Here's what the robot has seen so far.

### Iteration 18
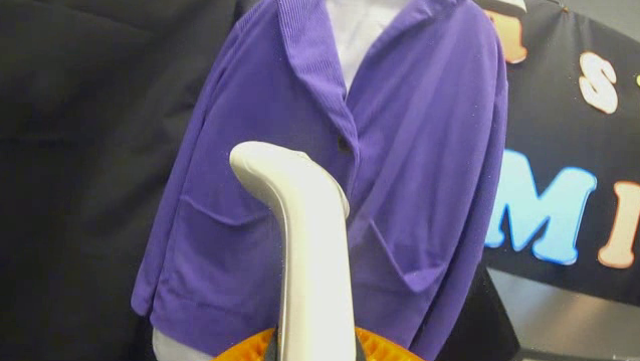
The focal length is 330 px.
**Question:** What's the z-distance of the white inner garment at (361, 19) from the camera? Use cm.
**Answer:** 35.2

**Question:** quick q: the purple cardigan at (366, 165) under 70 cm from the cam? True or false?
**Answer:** True

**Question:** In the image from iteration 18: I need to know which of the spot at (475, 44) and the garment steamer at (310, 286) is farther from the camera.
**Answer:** spot at (475, 44)


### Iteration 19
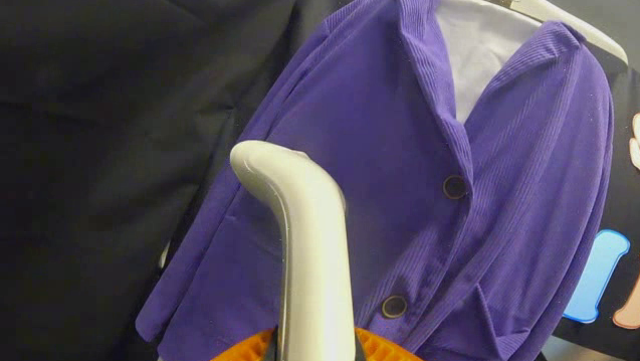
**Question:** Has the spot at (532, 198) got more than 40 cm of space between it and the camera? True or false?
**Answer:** False

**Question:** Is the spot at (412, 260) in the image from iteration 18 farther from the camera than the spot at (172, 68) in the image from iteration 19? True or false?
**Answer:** False

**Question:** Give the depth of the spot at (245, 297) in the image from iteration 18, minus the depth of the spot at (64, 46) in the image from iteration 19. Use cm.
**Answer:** -12.0

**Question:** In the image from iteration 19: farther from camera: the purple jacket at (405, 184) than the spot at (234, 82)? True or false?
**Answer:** False

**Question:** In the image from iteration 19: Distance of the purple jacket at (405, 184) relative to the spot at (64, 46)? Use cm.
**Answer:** 67.9

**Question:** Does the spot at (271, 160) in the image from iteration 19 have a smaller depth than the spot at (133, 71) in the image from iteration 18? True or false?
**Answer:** True

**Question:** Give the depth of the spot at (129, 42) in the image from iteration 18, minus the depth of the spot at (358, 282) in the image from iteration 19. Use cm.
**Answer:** 43.6

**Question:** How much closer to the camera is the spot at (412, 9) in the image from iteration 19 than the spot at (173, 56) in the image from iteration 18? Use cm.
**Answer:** 58.7

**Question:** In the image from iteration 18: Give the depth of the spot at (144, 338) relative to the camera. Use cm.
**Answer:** 87.8

